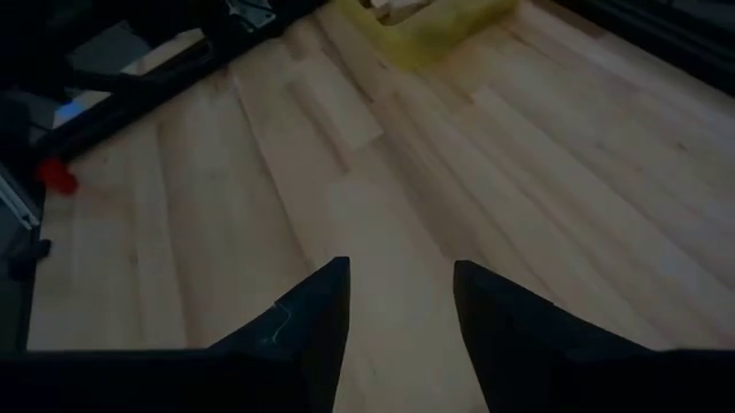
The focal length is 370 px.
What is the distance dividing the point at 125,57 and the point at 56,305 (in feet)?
2.085

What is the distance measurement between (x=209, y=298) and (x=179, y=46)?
0.504 meters

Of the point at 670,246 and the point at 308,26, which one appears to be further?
the point at 308,26

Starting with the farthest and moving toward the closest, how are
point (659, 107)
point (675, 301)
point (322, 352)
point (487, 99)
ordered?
1. point (487, 99)
2. point (659, 107)
3. point (675, 301)
4. point (322, 352)

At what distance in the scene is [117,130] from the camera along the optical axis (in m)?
0.588

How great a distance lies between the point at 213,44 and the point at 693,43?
594 millimetres

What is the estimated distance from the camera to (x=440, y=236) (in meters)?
0.329

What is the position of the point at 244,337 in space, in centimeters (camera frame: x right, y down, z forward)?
(-2.1, 2.2, 6.2)

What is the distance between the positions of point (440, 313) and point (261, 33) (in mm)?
509

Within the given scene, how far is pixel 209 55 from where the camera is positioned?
583mm

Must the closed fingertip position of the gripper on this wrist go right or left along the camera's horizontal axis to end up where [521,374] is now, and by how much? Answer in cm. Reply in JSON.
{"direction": "right", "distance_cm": 1.8}

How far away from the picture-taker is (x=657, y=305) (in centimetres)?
25.4

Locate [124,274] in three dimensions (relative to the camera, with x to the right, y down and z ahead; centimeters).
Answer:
(-28.1, 7.6, 42.3)

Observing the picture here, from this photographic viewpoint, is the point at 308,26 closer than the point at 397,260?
No

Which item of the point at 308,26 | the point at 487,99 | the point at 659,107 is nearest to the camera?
the point at 659,107

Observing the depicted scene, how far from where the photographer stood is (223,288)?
14.64 inches

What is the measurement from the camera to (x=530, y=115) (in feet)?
1.197

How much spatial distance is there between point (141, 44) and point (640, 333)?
1033mm

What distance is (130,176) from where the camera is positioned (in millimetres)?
517

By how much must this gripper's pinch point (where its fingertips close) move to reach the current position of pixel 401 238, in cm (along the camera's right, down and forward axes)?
(1.7, 0.9, 23.1)

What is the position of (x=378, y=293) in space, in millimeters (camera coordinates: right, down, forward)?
(6, 73, 320)

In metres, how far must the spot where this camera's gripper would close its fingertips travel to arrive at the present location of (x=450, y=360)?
0.198

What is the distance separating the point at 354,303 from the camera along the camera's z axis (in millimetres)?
322

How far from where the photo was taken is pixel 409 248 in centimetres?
33.2

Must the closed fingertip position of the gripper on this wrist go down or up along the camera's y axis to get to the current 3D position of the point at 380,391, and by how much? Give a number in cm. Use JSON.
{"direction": "down", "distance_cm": 12.0}

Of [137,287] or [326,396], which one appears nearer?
[326,396]

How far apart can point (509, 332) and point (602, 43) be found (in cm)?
42.1
